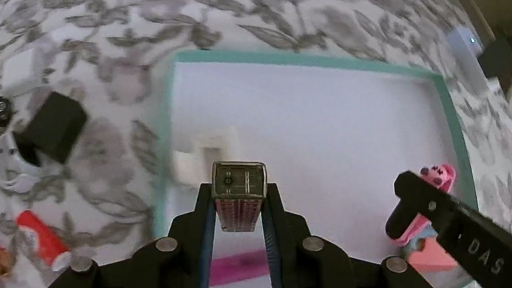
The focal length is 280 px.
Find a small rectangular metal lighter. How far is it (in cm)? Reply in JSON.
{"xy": [239, 195], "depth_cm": 9.4}
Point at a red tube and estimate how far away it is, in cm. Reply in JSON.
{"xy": [42, 240], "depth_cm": 15.8}
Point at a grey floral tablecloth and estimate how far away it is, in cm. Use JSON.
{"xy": [128, 14], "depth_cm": 28.0}
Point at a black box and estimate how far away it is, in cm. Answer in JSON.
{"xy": [54, 127], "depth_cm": 19.1}
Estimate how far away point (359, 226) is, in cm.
20.3
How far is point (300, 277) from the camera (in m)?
0.066
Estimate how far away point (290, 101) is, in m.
0.244
